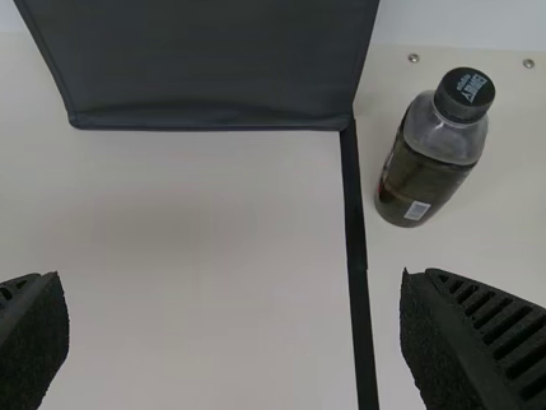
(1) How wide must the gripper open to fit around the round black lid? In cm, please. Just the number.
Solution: 3.9
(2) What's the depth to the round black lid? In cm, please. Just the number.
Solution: 35.4
